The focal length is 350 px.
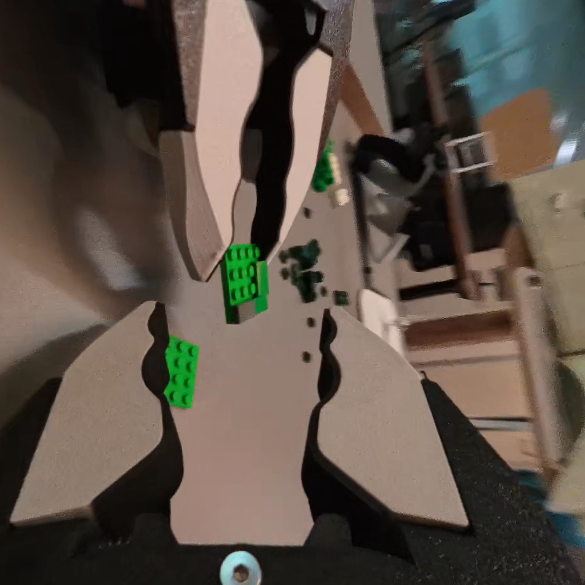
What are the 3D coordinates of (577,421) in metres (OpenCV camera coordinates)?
(0.279, 0.134, 0.380)

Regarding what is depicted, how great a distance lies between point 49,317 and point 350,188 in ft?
1.452

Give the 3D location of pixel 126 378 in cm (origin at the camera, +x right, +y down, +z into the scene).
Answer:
(-4.3, 2.2, 8.1)

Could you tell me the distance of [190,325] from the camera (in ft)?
0.578

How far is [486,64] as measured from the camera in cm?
425.4

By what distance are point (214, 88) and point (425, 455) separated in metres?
0.119

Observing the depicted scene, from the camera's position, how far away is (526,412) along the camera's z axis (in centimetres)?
327.5

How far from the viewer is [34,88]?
132mm

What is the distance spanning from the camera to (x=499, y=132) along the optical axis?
5.974ft

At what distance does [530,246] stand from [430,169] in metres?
0.164

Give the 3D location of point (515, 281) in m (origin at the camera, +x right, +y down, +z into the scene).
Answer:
(0.227, -0.005, 0.409)

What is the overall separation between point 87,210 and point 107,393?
9.5 cm

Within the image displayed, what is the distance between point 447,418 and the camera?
0.270ft

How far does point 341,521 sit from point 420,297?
2.097 meters

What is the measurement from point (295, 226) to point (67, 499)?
0.286 meters

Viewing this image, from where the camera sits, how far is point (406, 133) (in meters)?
2.352

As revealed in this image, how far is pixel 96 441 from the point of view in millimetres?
64

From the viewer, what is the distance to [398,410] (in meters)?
0.083
